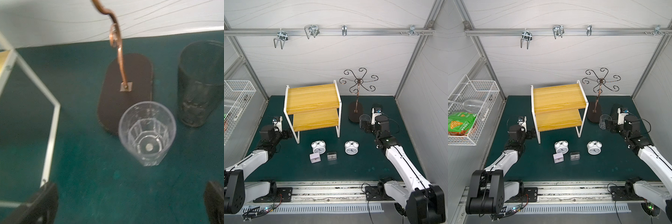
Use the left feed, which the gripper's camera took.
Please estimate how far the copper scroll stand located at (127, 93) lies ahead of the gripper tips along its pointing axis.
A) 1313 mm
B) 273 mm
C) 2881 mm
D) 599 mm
B
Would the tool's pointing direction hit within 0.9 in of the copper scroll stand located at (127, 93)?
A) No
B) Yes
A
